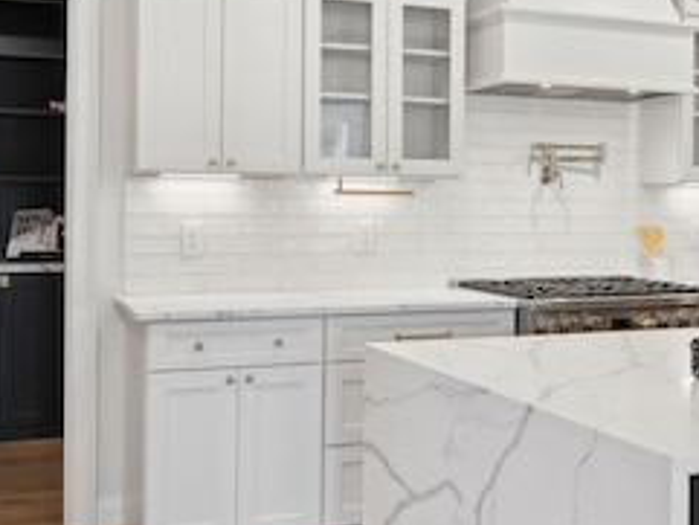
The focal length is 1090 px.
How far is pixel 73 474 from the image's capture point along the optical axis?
4.31 m

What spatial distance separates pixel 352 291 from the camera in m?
4.55

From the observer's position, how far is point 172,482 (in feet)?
12.5

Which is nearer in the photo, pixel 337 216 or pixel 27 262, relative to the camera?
pixel 337 216

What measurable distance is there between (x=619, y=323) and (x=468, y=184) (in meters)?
0.95

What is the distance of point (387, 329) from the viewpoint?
4067 mm

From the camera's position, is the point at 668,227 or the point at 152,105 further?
the point at 668,227

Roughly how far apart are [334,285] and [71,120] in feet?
4.07

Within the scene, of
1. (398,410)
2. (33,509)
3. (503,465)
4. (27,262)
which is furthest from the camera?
(27,262)

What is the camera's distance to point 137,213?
431 cm

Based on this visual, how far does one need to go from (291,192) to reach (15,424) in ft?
7.70

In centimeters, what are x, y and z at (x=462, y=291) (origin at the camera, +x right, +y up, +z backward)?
(47, -12, -447)

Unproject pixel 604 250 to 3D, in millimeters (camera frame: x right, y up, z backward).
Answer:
(1194, 55, -5011)

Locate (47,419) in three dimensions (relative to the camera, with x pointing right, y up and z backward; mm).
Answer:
(-1585, -821, -5967)

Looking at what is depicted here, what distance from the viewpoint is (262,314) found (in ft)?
12.7

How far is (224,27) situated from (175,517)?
1769 millimetres

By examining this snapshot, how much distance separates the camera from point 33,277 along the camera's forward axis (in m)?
5.89

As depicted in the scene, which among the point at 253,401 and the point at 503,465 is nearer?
the point at 503,465

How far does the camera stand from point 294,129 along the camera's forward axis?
420 cm

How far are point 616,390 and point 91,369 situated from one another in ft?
8.90

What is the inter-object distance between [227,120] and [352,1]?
70 cm

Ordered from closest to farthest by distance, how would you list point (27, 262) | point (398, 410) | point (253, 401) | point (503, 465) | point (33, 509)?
point (503, 465) < point (398, 410) < point (253, 401) < point (33, 509) < point (27, 262)

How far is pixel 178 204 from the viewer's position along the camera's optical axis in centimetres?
436
